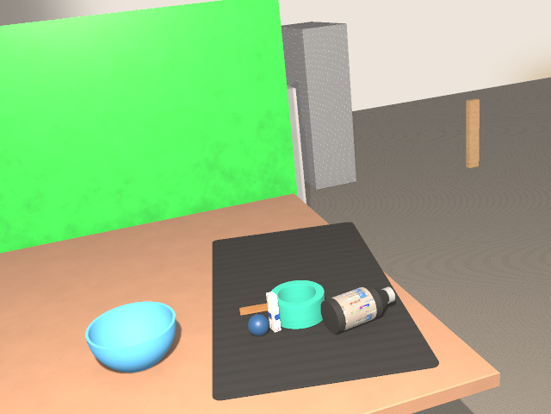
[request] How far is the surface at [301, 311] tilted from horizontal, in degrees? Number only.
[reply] 90
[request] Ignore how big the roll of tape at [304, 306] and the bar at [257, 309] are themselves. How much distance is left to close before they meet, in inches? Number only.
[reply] 0.4
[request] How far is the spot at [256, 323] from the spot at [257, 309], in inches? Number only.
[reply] 3.9
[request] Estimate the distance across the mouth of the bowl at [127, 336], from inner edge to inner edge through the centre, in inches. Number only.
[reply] 6.0
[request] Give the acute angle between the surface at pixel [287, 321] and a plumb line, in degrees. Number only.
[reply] 0
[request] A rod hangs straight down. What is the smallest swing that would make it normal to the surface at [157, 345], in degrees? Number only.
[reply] 81
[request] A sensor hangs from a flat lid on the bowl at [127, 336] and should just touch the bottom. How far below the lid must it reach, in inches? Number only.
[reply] 2.8
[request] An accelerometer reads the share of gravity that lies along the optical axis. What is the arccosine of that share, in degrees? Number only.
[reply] 70
